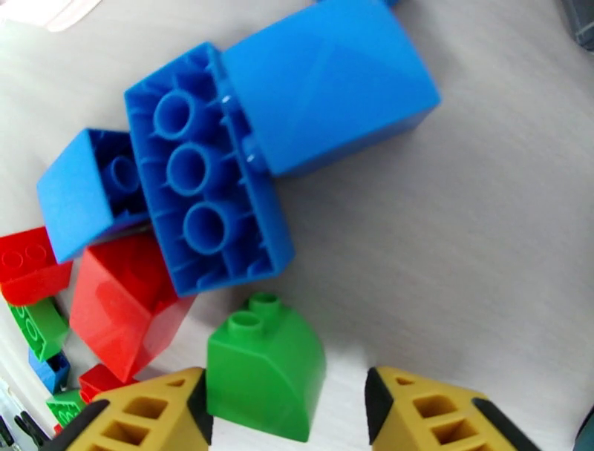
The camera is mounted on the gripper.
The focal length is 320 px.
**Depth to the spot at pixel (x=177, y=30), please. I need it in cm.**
9.4 cm

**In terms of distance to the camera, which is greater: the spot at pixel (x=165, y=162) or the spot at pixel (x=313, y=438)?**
The spot at pixel (x=313, y=438)

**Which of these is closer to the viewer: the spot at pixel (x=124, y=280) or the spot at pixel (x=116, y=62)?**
The spot at pixel (x=124, y=280)

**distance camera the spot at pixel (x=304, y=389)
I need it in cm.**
7.5 cm

